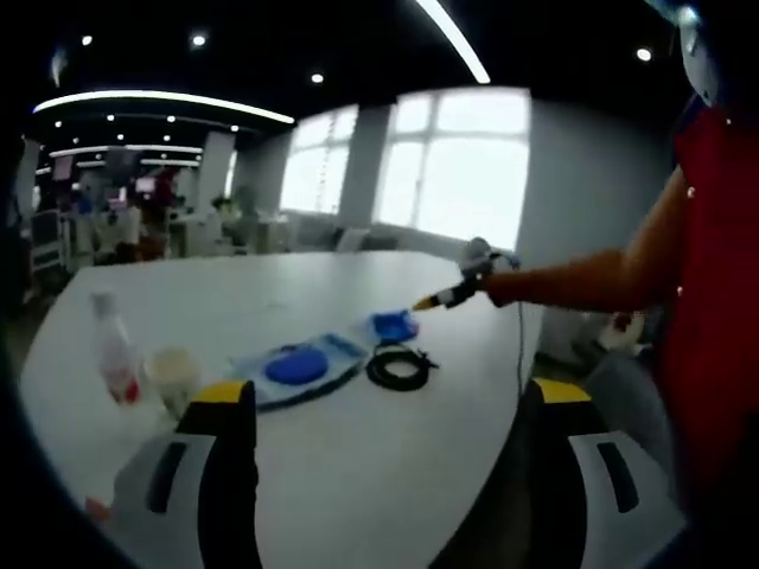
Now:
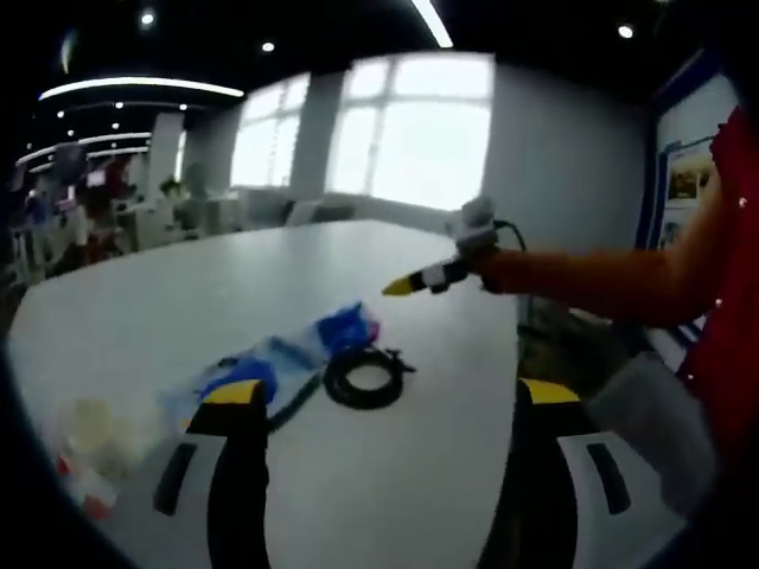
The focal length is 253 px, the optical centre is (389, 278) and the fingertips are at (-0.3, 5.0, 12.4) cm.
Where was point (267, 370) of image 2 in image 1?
[320, 355]
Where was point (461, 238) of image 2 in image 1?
[465, 267]
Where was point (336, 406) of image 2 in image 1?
[374, 385]
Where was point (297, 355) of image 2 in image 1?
[345, 346]
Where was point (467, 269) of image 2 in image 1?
[474, 291]
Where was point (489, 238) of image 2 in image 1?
[485, 266]
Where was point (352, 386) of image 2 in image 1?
[387, 373]
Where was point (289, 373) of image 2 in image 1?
[337, 360]
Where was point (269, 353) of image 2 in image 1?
[323, 344]
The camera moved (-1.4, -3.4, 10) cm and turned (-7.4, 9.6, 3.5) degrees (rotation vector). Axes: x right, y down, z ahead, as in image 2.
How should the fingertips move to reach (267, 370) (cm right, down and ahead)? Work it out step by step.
Match in image 1: (320, 355)
Lens distortion: too large to triangulate
Estimated depth ≈ 28.8 cm
Right of the camera ≈ -16.0 cm
Down from the camera ≈ 12.1 cm
From the fingertips = (right, down, depth) − fingertips = (-16.0, 12.1, 28.8) − (-0.3, 5.0, 12.4) = (-15.7, 7.1, 16.4) cm
Between the fingers? no
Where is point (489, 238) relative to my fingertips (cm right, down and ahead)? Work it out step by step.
Match in image 1: (485, 266)
Lens distortion: too large to triangulate
Estimated depth ≈ 31.7 cm
Right of the camera ≈ 13.4 cm
Down from the camera ≈ -5.3 cm
From the fingertips = (right, down, depth) − fingertips = (13.4, -5.3, 31.7) − (-0.3, 5.0, 12.4) = (13.7, -10.3, 19.3) cm
Between the fingers? no
